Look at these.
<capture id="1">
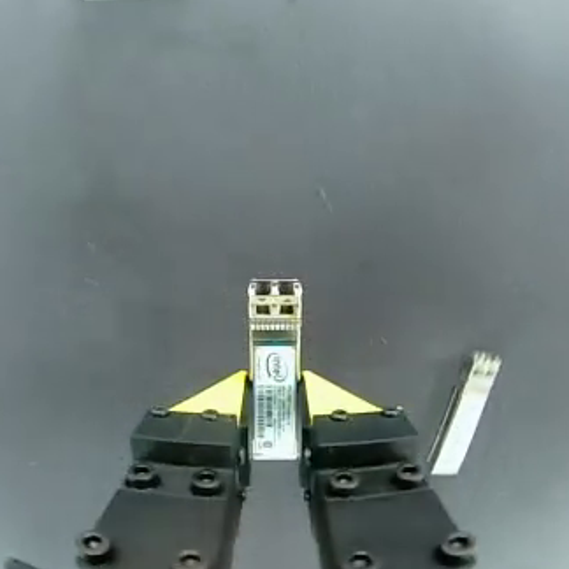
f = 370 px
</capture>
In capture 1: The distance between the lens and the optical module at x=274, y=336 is 103mm.
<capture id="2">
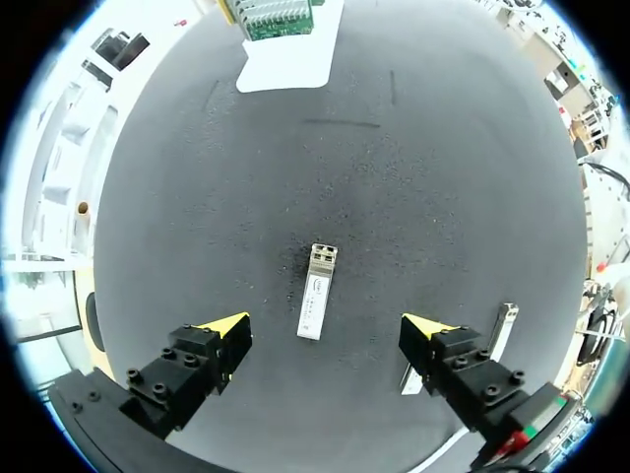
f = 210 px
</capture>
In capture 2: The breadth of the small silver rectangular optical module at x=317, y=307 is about 14mm.
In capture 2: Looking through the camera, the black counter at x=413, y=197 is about 123mm away.
